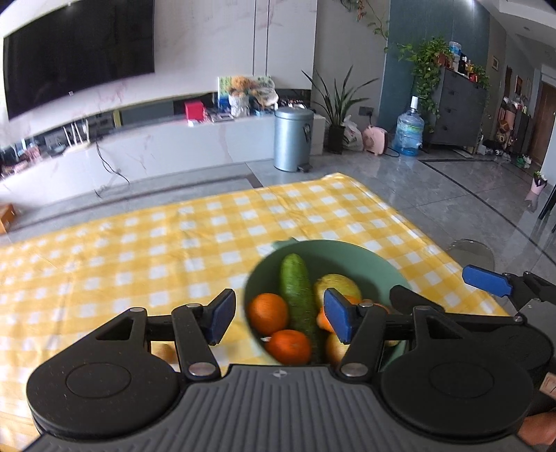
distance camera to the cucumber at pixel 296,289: 29.3 cm
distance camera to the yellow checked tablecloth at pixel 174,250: 43.2 cm
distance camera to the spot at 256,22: 140.3 cm
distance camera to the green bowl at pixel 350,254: 34.1 cm
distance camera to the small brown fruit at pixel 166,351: 26.1 cm
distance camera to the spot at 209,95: 165.9 cm
